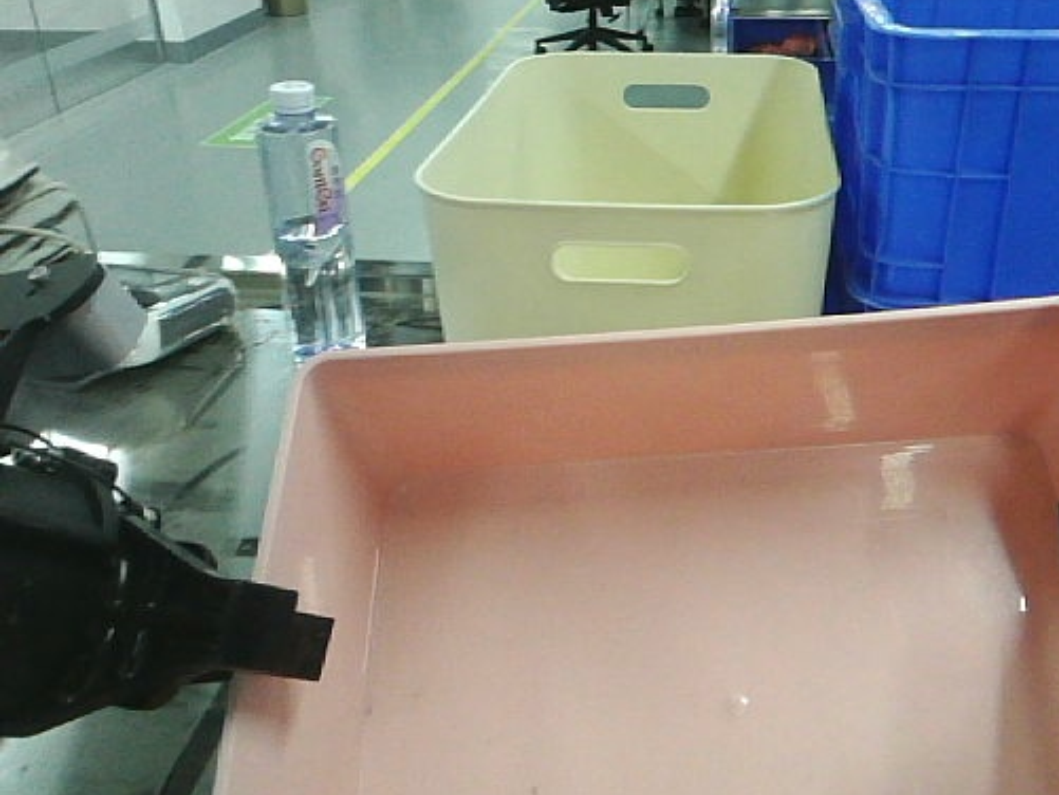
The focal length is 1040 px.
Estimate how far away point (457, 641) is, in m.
0.437
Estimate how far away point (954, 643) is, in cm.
42.7
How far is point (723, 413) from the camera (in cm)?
45.0
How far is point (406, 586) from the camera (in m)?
0.451
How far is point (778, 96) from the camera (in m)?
0.907
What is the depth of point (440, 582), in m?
0.451
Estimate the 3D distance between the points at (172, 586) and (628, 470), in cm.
23.4
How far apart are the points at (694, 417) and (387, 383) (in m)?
0.129
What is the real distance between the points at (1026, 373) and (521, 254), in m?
0.300
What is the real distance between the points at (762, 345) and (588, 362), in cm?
6.8
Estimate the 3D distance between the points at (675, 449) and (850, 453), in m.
0.080
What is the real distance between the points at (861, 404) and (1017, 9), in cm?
52.7
